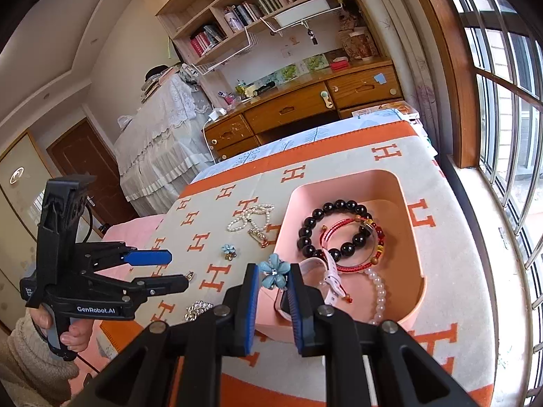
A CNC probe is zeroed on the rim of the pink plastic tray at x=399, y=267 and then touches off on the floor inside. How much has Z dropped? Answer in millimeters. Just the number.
44
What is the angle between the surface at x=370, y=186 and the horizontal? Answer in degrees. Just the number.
88
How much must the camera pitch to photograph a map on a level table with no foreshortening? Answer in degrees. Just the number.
59
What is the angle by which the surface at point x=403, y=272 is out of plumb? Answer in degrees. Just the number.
81
